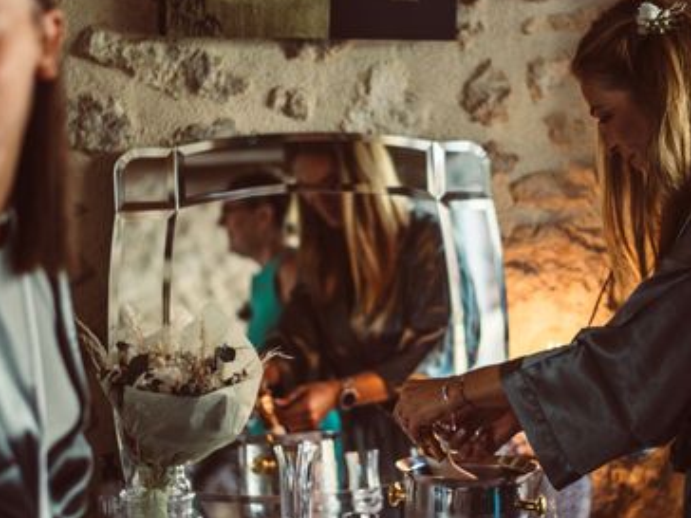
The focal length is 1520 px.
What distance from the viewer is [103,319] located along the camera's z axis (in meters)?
2.90

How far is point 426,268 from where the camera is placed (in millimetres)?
2993

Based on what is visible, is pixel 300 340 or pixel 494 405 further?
pixel 300 340

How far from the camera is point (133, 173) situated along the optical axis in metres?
2.88

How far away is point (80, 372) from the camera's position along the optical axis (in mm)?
1297

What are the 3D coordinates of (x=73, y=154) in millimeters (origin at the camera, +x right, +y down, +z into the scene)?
(-518, -199, 2899)

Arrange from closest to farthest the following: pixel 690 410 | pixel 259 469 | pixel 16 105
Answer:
1. pixel 16 105
2. pixel 690 410
3. pixel 259 469

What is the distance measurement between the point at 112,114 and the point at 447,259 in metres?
0.71

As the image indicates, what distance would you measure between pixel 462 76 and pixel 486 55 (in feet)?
0.22

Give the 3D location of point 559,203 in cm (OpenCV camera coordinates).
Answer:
(44, -11, 314)

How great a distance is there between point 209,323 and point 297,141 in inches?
23.2

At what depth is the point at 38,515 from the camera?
1.20m

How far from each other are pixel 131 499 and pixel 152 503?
0.03 m

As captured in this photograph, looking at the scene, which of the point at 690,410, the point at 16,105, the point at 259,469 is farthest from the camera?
the point at 259,469

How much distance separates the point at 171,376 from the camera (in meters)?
2.40

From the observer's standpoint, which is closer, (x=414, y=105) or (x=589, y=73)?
(x=589, y=73)

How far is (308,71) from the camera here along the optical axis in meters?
2.99

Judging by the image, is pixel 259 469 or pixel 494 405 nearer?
pixel 494 405

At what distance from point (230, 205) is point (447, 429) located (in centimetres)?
77

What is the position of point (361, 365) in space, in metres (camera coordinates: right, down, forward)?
(0.03, 0.21, 2.97)

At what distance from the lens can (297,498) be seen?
239 cm

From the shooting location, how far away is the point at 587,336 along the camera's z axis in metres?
2.21

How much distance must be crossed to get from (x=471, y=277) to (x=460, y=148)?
0.85ft
